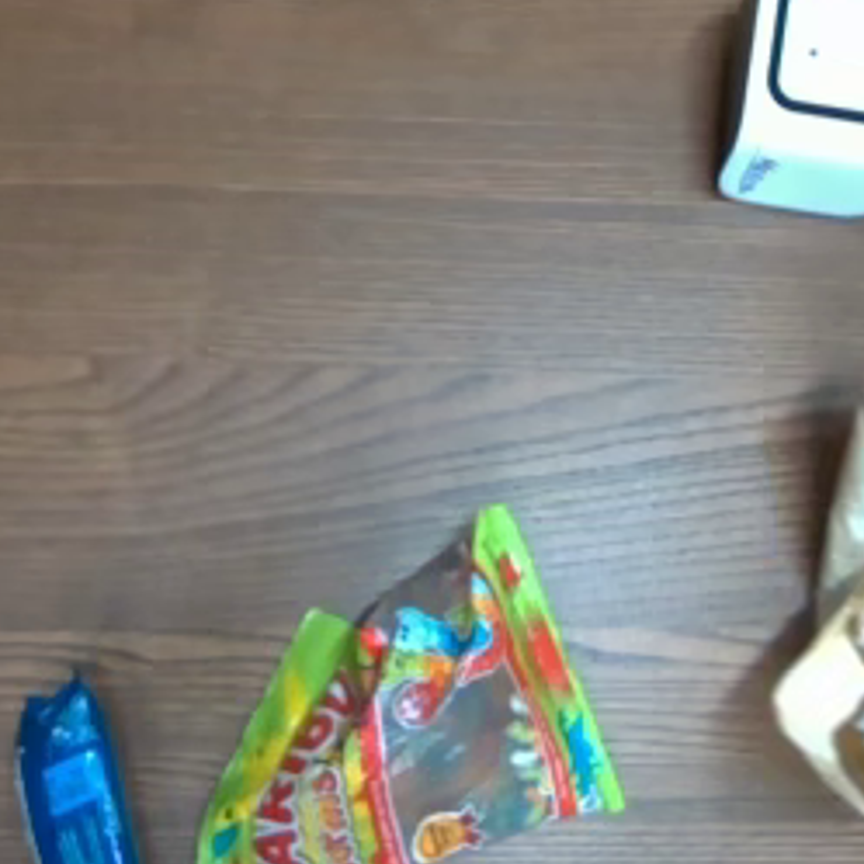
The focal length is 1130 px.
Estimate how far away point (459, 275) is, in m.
0.56
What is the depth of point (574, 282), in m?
0.57
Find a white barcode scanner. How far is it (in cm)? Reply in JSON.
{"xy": [831, 71], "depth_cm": 55.0}
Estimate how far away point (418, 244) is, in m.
0.57
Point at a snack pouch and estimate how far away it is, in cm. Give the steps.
Location: (421, 744)
Opposite edges: (223, 778), (563, 656)
Size in the image = sqrt((563 - 223)^2 + (778 - 656)^2) = 361 px
True size ≈ 14.9 cm
Depth = focal length * true size / size in the image = 1130 * 14.9 / 361 = 46.6 cm
